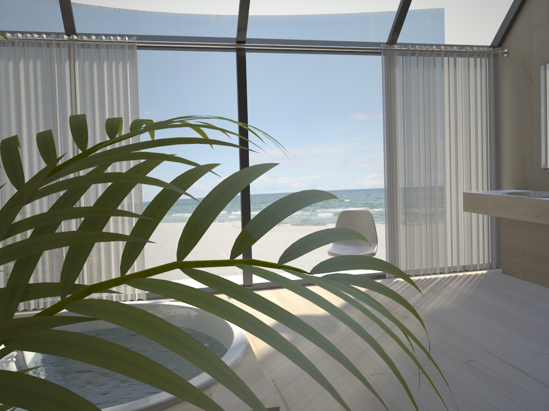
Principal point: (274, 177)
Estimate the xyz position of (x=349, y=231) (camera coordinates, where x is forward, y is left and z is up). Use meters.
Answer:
(0.46, -0.07, -0.05)

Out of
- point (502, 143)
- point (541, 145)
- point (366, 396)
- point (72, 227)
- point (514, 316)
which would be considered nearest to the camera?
point (366, 396)

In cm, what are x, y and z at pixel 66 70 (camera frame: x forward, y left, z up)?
(360, 158, 81)

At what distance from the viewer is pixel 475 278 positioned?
14.0 ft

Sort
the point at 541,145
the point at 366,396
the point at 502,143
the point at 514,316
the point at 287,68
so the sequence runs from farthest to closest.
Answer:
1. the point at 287,68
2. the point at 502,143
3. the point at 541,145
4. the point at 514,316
5. the point at 366,396

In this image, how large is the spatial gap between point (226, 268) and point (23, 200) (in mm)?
14327

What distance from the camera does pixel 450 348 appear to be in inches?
107

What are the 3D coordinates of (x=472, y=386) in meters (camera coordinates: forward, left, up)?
(2.26, -0.94, -1.00)

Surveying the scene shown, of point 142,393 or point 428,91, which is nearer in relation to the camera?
point 142,393

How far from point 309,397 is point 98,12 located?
520 inches

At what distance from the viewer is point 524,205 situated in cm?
357

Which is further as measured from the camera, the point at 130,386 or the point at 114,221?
the point at 114,221

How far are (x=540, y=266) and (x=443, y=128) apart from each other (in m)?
1.41

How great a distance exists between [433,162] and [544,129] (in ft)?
3.05

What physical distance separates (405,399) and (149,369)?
223 cm

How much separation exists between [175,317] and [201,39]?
2.22 m

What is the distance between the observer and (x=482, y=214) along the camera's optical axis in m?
4.43

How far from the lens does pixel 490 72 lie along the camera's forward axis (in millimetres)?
4415

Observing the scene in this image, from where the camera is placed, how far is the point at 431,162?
4340mm

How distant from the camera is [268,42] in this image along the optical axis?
4065 millimetres

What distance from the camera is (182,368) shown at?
2.50 m

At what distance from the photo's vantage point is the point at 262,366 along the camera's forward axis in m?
2.55
